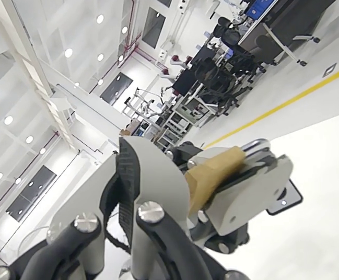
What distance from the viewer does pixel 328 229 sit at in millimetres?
362

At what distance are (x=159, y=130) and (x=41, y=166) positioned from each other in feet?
11.817

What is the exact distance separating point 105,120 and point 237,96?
2.640m

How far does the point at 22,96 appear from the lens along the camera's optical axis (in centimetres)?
517.1

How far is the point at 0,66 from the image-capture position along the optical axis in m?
4.081

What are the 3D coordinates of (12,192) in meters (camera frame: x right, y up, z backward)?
(-4.402, -1.471, -6.202)

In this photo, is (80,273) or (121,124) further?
(121,124)

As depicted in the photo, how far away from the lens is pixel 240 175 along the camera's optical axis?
0.604 feet

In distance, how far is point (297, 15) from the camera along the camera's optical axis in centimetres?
314.7

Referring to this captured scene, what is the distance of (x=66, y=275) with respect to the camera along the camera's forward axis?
79mm

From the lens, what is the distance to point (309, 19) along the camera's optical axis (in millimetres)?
3140

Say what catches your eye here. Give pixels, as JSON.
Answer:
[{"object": "padlock", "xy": [212, 182]}]

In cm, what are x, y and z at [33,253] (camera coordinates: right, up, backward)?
(-4.9, -4.2, -8.0)

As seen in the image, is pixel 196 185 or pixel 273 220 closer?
pixel 196 185

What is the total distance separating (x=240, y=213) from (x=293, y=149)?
17.65 inches

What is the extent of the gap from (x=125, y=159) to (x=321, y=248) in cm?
33.4

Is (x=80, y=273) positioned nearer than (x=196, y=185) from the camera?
Yes

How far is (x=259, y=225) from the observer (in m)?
0.496
